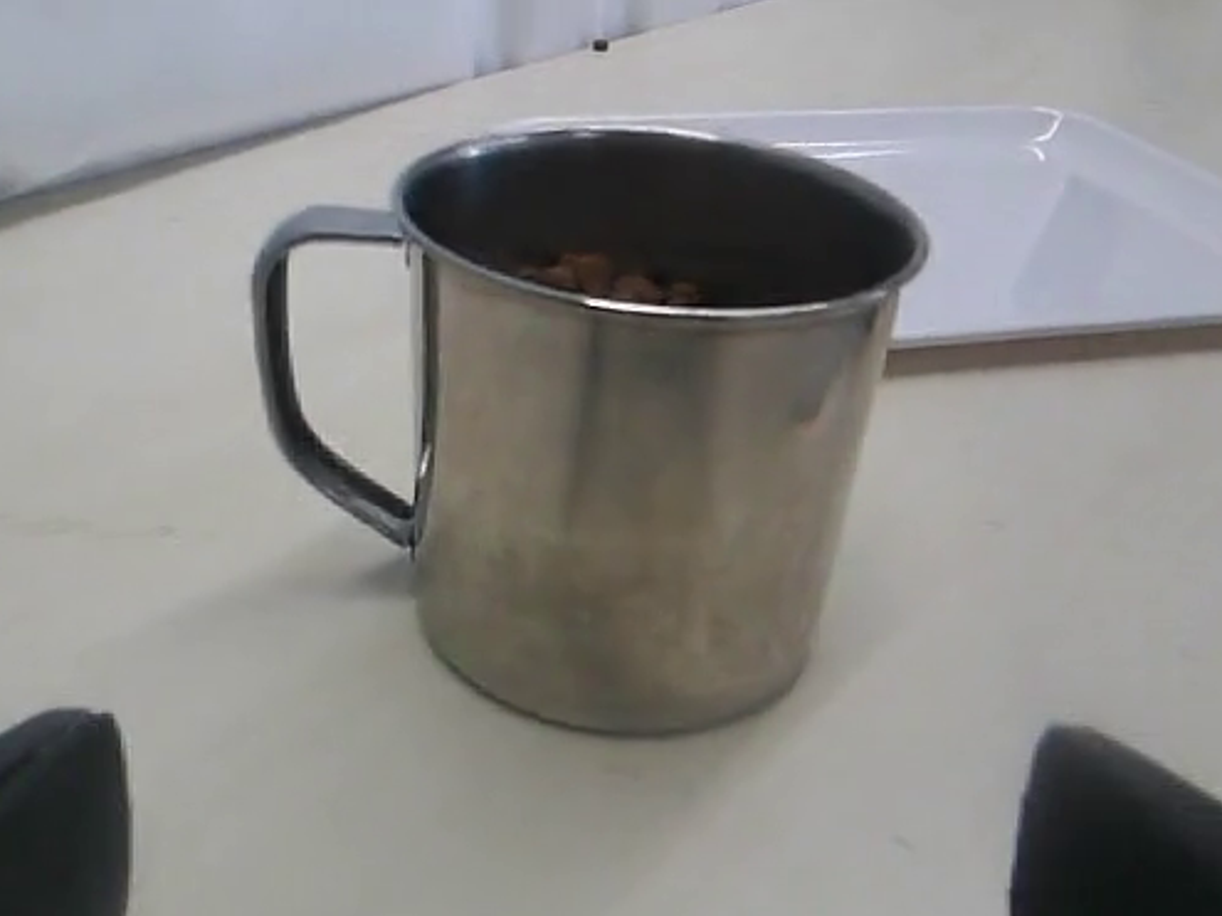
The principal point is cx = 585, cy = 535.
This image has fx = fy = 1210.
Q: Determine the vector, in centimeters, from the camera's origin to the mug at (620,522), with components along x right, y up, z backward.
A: (0.5, 0.2, -17.7)
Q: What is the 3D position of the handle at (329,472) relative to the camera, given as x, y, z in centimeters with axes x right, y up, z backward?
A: (-4.5, 1.1, -21.6)
